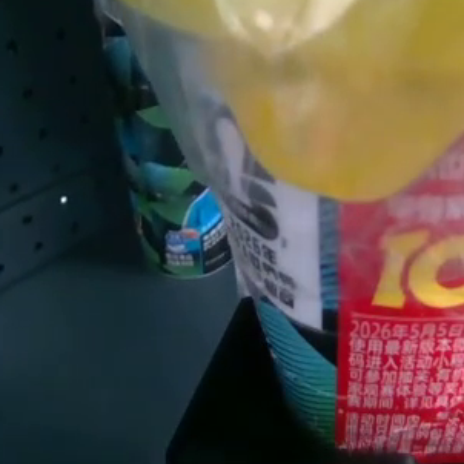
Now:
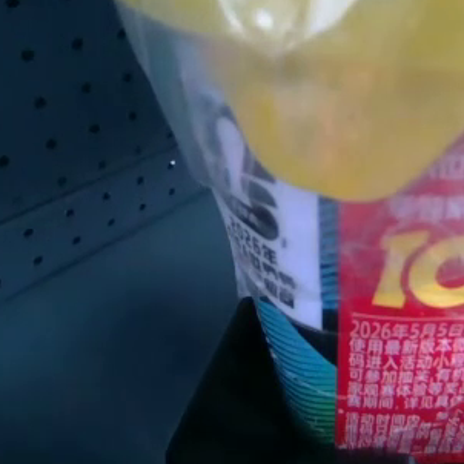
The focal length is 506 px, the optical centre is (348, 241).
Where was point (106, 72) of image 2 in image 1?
[92, 61]
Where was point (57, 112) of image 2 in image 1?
[46, 103]
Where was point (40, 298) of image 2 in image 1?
[42, 282]
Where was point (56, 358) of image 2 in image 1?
[58, 339]
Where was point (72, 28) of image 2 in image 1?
[55, 19]
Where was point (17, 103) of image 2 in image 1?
[6, 95]
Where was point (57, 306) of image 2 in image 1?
[59, 289]
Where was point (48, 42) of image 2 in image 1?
[31, 34]
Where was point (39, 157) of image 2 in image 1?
[31, 147]
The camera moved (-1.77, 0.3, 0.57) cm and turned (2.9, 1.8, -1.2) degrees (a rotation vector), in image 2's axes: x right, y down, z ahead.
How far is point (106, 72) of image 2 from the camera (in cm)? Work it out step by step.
In image 1: (92, 61)
Lens distortion: small
With the camera's turn undone = (92, 61) rotated by (-2.9, -1.8, 1.2) degrees = (80, 81)
Parallax in x = 80 - 106 = -26 px
Pixels from centre = 80 - 348 = -268 px
Depth = (focal length * move right - pixels from centre * move ahead) / parallax = (506 * (-1.77) - (-268) * 0.57) / (-26) = (-895.62 - (-152.76)) / (-26) = -742.86 / (-26) = 28.6 cm
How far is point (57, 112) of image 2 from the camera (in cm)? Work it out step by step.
In image 1: (46, 103)
Lens distortion: small
With the camera's turn undone = (46, 103) rotated by (-2.9, -1.8, 1.2) degrees = (31, 121)
Parallax in x = 31 - 57 = -26 px
Pixels from centre = 31 - 348 = -317 px
Depth = (focal length * move right - pixels from centre * move ahead) / parallax = (506 * (-1.77) - (-317) * 0.57) / (-26) = (-895.62 - (-180.69)) / (-26) = -714.93 / (-26) = 27.5 cm
